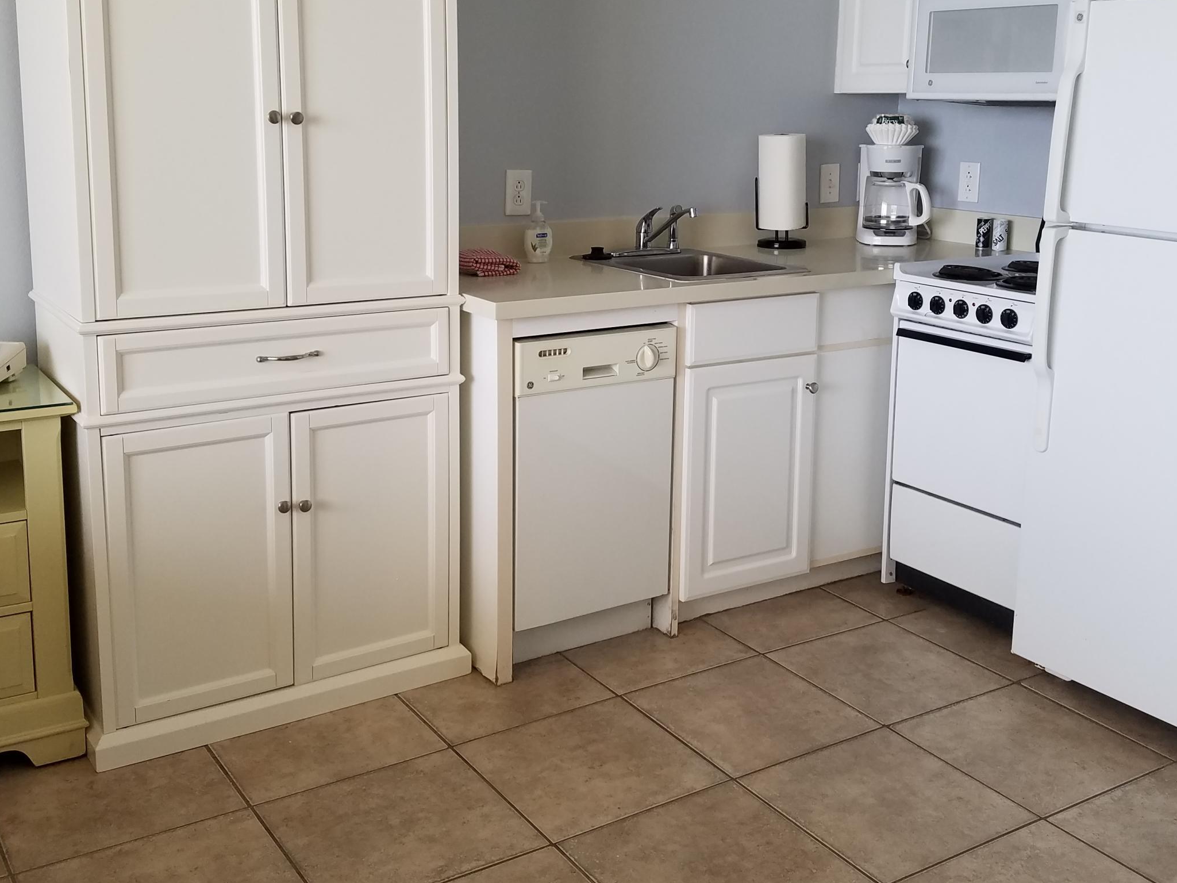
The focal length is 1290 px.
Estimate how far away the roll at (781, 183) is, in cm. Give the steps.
Opposite edges: (781, 134), (781, 232)
True size ~ 30.1 cm
Size in pixels = 232 - 134 = 98 px
Distance = focal length * true size / size in pixels = 1290 * 30.1 / 98 = 396.2 cm
